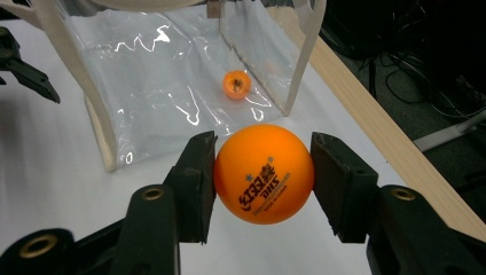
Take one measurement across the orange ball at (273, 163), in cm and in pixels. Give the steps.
Physical size: about 3.6 cm
Endpoints: (228, 209), (298, 139)
Size in the image = sqrt((298 - 228)^2 + (209 - 139)^2) = 99 px
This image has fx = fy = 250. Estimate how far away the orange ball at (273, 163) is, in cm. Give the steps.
Distance = focal length * physical size / size in the image = 250 * 3.6 / 99 = 9.1 cm
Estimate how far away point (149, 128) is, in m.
0.311
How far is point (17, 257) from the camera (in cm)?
5.1
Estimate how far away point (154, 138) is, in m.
0.306
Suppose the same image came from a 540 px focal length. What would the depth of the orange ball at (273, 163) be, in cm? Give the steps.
Distance = focal length * physical size / size in the image = 540 * 3.6 / 99 = 19.6 cm
